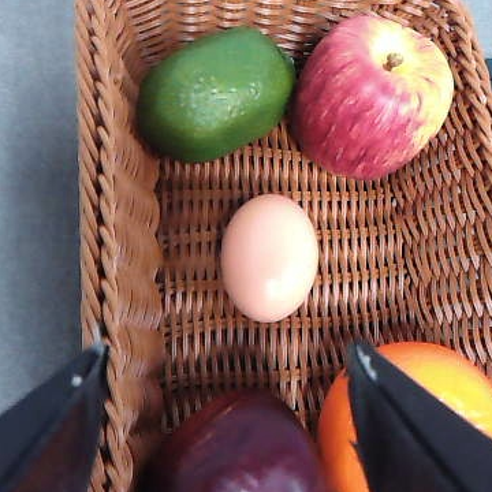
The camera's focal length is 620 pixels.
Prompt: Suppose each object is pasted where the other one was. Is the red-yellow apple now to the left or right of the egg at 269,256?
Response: left

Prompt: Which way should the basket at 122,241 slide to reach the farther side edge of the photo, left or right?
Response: right

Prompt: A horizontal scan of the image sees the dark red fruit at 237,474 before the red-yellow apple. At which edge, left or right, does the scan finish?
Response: right

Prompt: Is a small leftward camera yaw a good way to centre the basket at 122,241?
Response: yes

